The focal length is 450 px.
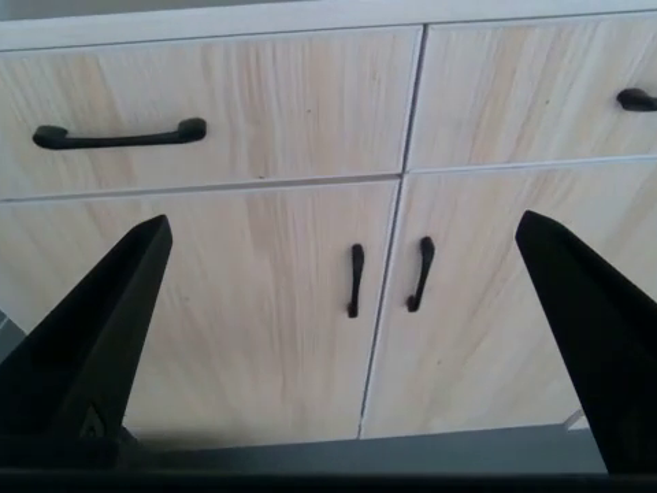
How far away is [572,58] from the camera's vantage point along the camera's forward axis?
1.161 feet

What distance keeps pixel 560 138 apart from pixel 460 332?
37.1 centimetres

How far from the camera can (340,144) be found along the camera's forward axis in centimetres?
38.0

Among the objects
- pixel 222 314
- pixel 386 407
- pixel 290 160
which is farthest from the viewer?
pixel 386 407

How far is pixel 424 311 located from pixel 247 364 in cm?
29.2

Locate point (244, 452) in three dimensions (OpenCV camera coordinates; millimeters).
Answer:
(-208, 510, 1097)

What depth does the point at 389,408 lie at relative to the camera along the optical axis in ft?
3.125

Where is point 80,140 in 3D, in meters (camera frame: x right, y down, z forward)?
(-0.186, -0.080, 0.328)

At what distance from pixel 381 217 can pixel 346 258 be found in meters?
0.073

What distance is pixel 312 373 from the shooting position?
0.760 metres

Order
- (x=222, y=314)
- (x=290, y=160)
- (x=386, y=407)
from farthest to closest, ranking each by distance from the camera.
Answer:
(x=386, y=407) → (x=222, y=314) → (x=290, y=160)

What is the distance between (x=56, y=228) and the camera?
415mm

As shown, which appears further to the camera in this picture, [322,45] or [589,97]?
[589,97]

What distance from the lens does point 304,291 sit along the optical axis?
555 mm

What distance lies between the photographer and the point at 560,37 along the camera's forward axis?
0.336 m

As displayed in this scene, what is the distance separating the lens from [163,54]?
29.7 centimetres

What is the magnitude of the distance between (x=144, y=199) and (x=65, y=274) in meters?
0.158

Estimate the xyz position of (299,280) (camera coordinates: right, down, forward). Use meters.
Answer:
(-0.035, 0.040, 0.534)

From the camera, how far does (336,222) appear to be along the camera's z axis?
459 millimetres

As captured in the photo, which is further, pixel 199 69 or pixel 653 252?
pixel 653 252

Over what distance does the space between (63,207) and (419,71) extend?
328 millimetres

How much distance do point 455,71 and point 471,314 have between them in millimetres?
417

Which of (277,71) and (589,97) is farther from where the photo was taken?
(589,97)
